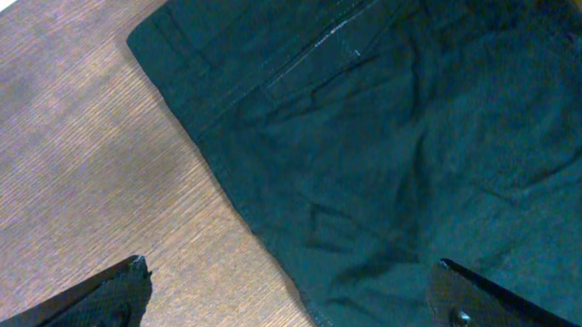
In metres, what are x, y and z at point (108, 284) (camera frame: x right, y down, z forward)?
(-0.045, 0.030, 0.073)

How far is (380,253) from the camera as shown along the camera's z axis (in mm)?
228

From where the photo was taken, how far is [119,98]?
24.6 cm

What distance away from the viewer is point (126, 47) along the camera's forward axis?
0.824 feet

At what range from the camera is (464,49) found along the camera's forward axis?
0.241 metres

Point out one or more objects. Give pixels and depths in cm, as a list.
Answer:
- black garment (393,137): 23.6 cm

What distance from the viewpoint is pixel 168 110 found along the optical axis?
24.6cm

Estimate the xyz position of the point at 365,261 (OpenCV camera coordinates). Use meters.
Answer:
(0.057, 0.074, 0.227)

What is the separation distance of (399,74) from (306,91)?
7.6cm

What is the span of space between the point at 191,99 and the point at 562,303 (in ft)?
1.056

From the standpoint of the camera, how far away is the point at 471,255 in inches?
8.95

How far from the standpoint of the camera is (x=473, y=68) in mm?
240

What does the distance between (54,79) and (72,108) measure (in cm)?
3.0

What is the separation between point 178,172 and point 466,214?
0.753 ft

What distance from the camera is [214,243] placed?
0.773 ft
